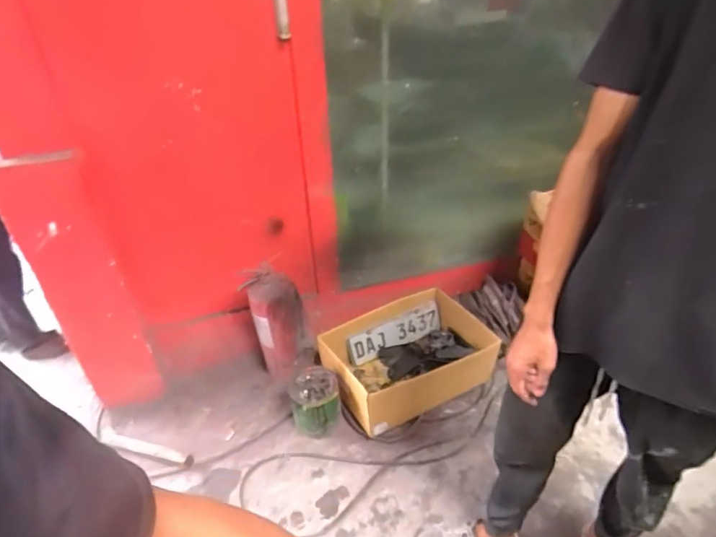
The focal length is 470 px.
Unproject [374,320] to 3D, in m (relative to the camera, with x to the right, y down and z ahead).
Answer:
(0.058, 0.189, 1.675)

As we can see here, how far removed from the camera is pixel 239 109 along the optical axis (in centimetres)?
131.7

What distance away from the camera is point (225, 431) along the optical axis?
149.6 cm

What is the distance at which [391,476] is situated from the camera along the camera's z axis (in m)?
1.372

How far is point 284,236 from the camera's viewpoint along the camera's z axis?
159.3 cm

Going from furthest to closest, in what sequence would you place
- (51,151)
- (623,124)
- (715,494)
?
(715,494)
(51,151)
(623,124)

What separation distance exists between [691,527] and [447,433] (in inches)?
27.17

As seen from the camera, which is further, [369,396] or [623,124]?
[369,396]

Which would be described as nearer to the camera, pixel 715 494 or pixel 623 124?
pixel 623 124

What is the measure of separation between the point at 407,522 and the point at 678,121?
114.7 centimetres

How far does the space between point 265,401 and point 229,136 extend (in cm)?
86.0

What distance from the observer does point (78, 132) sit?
1.180 m

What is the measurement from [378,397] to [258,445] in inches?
17.01

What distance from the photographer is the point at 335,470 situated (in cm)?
140.3

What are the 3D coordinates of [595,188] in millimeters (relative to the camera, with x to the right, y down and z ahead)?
(350, -118, 717)

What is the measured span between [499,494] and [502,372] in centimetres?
61.6

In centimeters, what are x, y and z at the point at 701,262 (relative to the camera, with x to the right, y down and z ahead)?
(47.0, -0.7, 66.3)

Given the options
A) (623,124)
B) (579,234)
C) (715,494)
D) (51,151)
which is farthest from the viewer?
(715,494)

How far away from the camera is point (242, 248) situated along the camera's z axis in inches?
61.65

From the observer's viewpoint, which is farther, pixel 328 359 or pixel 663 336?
pixel 328 359

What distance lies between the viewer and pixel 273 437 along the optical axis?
4.874 feet

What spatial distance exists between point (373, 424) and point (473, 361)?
1.190 feet

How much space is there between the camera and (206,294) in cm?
155.0
